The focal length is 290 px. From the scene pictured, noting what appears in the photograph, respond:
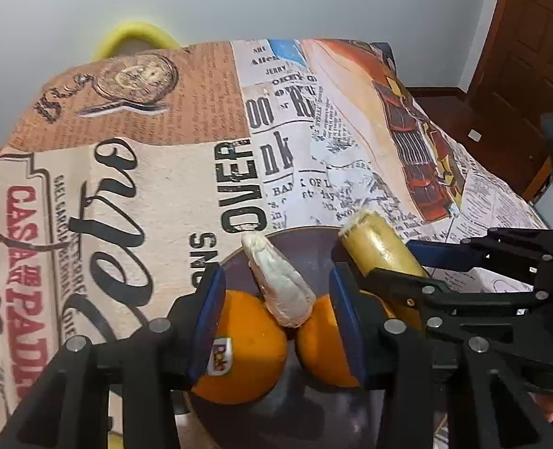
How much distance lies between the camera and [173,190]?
27.0 centimetres

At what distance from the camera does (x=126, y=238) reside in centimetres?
22.8

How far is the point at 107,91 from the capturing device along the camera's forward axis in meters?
0.311

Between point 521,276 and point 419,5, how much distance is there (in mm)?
1670

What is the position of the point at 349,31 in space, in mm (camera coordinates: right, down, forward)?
(355, -920, 1150)

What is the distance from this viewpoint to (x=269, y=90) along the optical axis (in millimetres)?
362

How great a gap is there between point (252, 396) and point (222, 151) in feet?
0.808

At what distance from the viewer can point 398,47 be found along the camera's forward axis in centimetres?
130.7

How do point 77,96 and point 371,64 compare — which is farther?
point 371,64

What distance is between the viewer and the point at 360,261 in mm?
194

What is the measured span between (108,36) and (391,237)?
3.882 feet

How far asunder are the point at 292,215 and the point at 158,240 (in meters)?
0.120

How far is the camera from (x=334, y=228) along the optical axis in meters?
0.232

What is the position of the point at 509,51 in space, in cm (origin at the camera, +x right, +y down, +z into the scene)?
(151.9, -106.6, 117.2)

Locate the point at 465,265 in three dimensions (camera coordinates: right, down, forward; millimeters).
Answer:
(123, 30, 160)

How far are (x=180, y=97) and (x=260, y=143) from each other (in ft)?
0.455

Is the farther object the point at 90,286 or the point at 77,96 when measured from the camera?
the point at 77,96

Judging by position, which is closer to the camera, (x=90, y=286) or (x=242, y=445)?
(x=242, y=445)

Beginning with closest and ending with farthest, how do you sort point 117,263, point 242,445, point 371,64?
point 242,445
point 117,263
point 371,64

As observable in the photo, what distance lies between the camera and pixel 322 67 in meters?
0.390

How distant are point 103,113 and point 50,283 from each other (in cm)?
21.3

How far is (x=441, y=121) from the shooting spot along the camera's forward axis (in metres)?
1.493

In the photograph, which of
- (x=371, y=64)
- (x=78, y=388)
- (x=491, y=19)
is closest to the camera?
(x=78, y=388)
